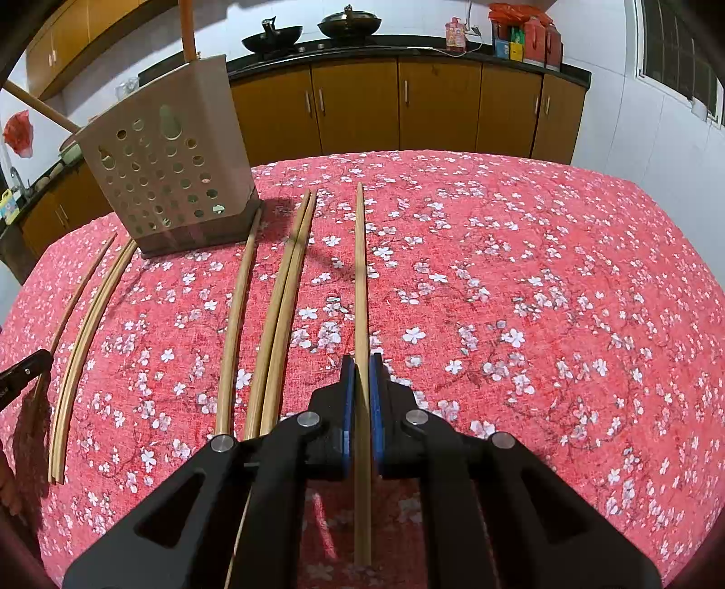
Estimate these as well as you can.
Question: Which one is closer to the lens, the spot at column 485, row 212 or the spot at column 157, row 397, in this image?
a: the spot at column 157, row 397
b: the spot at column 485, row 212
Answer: a

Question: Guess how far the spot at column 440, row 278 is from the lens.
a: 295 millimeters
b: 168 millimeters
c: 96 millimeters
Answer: b

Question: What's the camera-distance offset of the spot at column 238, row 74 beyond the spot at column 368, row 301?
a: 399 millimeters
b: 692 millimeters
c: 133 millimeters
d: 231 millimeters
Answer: b

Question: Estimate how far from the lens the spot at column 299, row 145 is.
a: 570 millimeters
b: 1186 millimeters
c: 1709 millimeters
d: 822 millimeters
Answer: b

